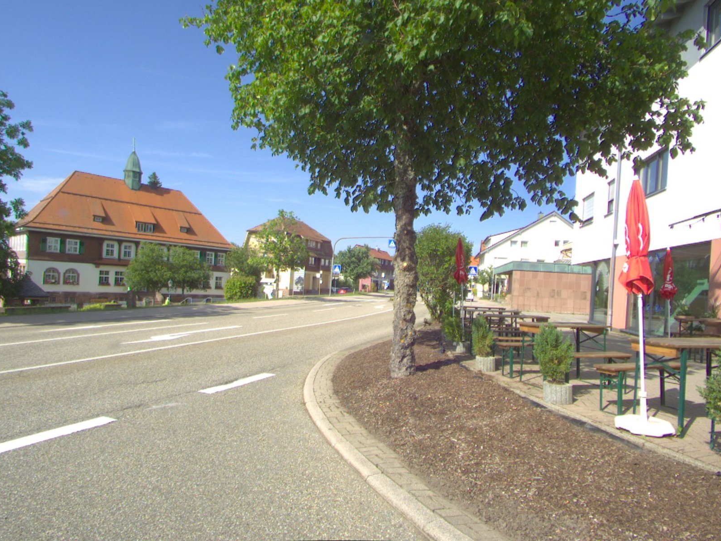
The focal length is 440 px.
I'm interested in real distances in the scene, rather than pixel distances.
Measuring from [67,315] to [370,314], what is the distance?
13473 millimetres

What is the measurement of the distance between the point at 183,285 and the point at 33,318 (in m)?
43.8

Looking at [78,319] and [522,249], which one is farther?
[522,249]

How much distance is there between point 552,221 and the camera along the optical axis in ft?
216

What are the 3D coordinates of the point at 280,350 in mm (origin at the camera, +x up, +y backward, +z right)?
(-1786, -10107, -1865)

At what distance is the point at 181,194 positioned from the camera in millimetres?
70494

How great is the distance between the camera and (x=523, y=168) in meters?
7.74

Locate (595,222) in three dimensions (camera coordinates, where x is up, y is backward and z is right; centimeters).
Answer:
(193, -1898, 977)

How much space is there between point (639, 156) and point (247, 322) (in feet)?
42.7

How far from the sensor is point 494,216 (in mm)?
7404

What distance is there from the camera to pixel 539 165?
7205 mm

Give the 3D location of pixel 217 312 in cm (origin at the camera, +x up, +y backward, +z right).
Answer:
(-189, -2038, -670)

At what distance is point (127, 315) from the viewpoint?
55.4 feet

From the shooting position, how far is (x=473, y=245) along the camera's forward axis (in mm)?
19833

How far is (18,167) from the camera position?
1703 cm

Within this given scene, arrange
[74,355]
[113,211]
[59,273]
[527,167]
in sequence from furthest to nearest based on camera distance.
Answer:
1. [113,211]
2. [59,273]
3. [74,355]
4. [527,167]

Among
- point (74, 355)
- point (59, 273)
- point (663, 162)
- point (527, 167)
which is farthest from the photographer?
point (59, 273)

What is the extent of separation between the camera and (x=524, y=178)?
773cm

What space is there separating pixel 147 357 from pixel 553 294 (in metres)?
29.7

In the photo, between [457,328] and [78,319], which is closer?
[457,328]

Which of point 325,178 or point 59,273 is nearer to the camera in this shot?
point 325,178

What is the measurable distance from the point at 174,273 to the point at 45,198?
24.5 meters

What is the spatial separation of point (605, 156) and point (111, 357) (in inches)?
360
